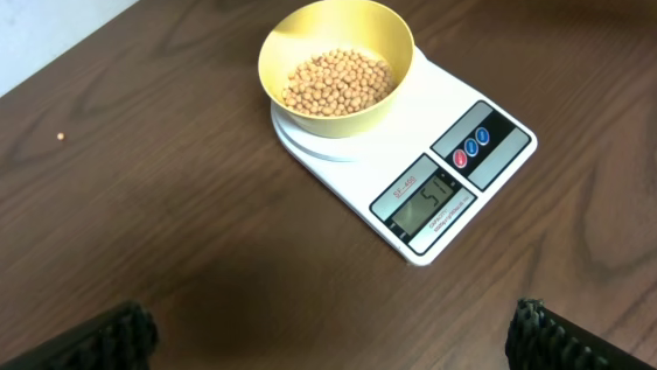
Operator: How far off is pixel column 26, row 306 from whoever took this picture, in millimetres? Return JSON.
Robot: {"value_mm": 314}
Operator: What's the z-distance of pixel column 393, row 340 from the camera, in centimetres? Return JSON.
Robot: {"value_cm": 26.6}
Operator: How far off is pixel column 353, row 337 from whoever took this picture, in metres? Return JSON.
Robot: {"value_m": 0.271}
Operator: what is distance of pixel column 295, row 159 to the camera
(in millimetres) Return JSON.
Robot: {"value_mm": 347}
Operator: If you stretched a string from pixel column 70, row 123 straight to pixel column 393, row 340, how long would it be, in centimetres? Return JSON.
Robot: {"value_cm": 39.0}
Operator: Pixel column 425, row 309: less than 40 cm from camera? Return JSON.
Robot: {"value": true}
